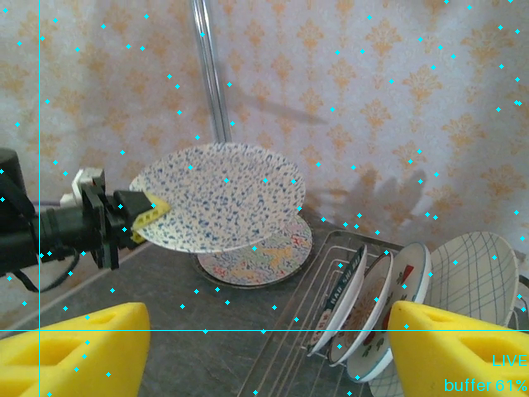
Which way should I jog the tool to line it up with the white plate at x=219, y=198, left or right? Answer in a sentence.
In this image, the white plate at x=219, y=198 sits on the gripper's left.
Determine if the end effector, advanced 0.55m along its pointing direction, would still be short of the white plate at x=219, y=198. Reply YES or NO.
NO
